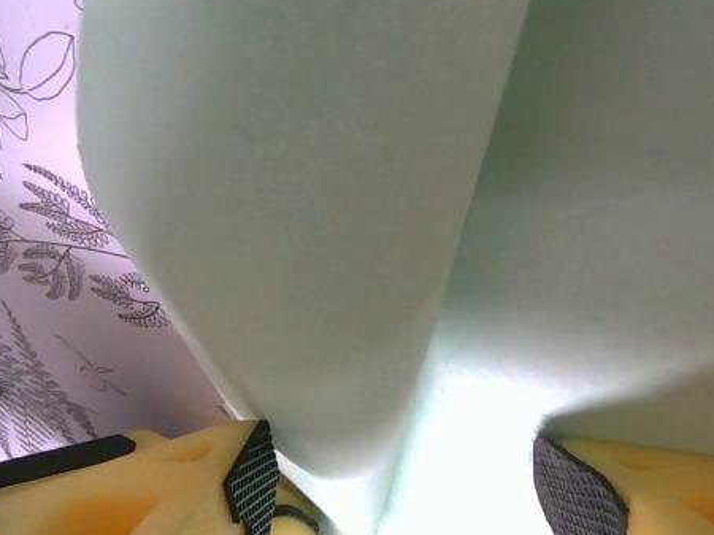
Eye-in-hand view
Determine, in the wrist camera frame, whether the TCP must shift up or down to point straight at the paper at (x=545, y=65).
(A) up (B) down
A

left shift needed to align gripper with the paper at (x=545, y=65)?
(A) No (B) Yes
A

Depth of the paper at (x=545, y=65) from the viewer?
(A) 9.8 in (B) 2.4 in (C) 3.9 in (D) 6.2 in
B

